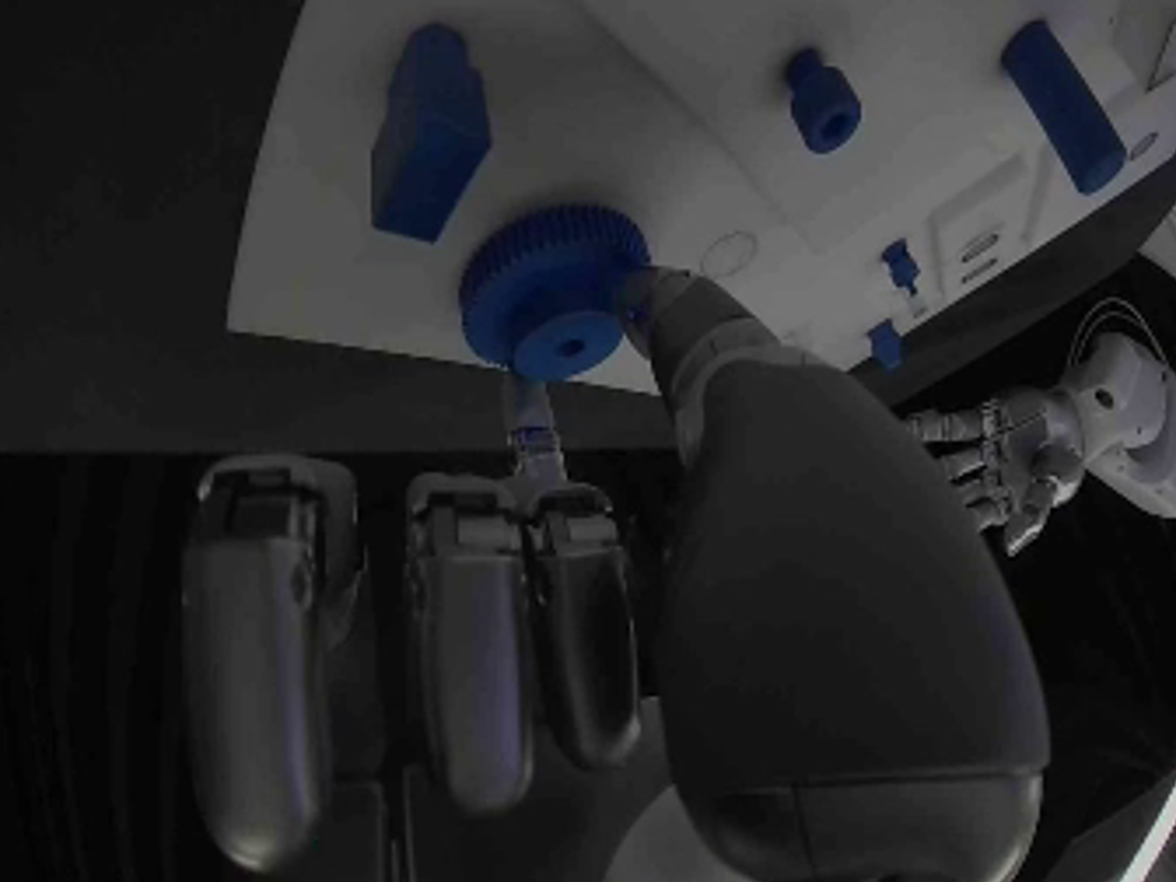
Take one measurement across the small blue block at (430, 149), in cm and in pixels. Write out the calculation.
Real size ≈ 3.0 cm
Edge pixels: (407, 237), (460, 37)
Size in pixels = √((460 − 407)² + (237 − 37)²) = 207 px
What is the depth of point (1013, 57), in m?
0.09
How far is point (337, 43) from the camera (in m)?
0.06
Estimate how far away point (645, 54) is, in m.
0.07
